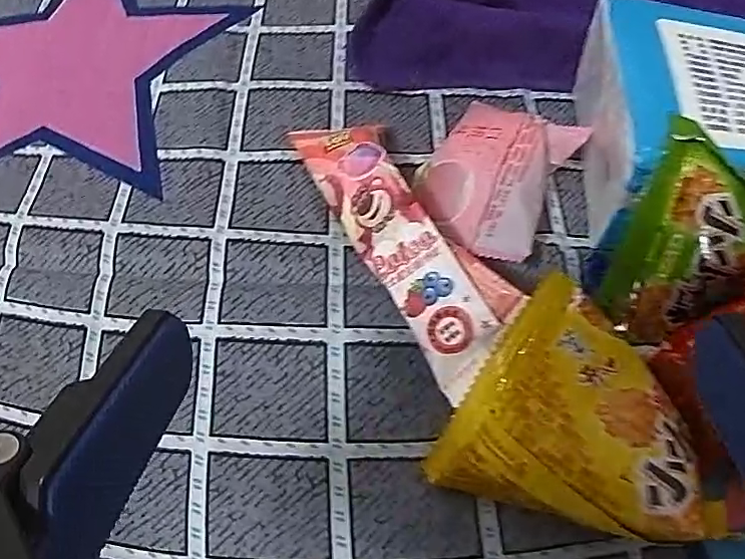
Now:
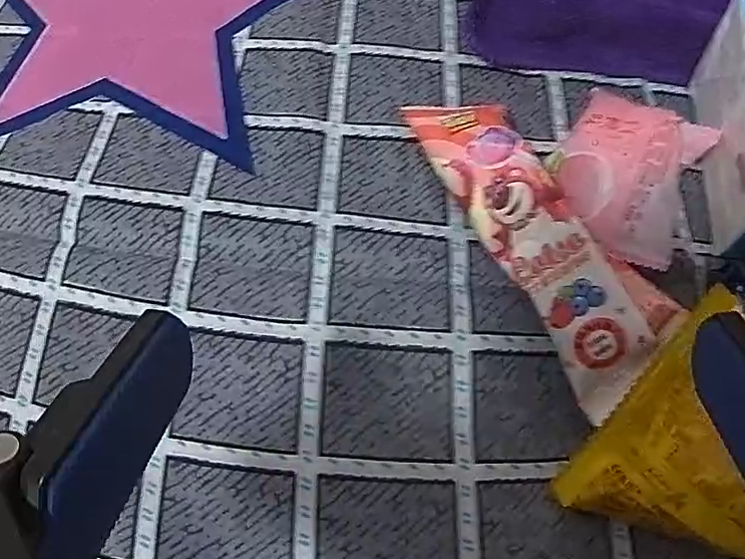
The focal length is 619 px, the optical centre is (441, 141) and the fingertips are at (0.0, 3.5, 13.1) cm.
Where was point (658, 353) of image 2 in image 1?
[501, 337]
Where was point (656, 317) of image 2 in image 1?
[500, 304]
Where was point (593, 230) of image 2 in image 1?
[450, 229]
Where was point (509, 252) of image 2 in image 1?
[371, 252]
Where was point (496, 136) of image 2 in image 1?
[364, 151]
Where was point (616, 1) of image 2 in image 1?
[486, 18]
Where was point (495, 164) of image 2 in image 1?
[361, 175]
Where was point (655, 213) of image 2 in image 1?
[514, 209]
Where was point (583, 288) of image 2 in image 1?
[432, 280]
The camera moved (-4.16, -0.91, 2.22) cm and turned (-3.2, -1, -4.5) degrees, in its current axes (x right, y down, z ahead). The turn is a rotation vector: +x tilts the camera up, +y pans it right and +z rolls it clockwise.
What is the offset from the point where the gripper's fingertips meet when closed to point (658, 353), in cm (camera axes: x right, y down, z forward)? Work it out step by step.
Match in image 1: (501, 337)
Lens distortion: too large to triangulate
Depth: about 15.0 cm
Right of the camera: about 5.7 cm
Down from the camera: about 5.6 cm
Offset = (right, down, depth) - fingertips = (5.7, 5.6, 15.0) - (0.0, 3.5, 13.1) = (5.7, 2.1, 1.9) cm
Would the fingertips close on that exact spot? no
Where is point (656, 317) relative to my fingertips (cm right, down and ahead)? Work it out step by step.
Match in image 1: (500, 304)
Lens distortion: too large to triangulate
Depth: about 15.6 cm
Right of the camera: about 5.8 cm
Down from the camera: about 4.8 cm
Offset = (right, down, depth) - fingertips = (5.8, 4.8, 15.6) - (0.0, 3.5, 13.1) = (5.8, 1.3, 2.5) cm
Would the fingertips close on that exact spot? no
